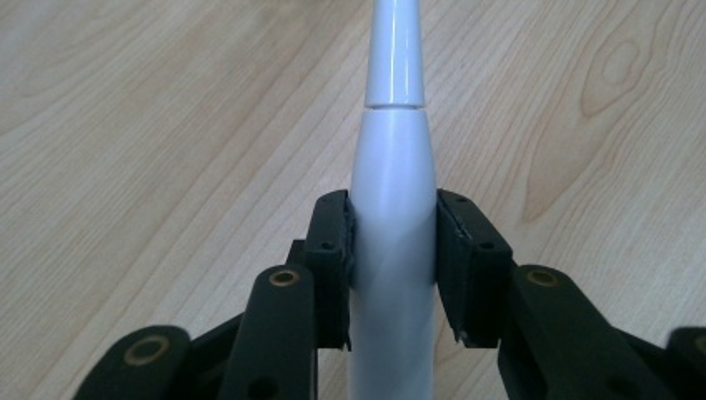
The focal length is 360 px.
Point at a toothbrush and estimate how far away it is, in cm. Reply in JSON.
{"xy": [393, 185], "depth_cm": 9.1}
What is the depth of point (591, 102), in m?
0.162
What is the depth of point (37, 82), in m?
0.182
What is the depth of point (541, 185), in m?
0.156
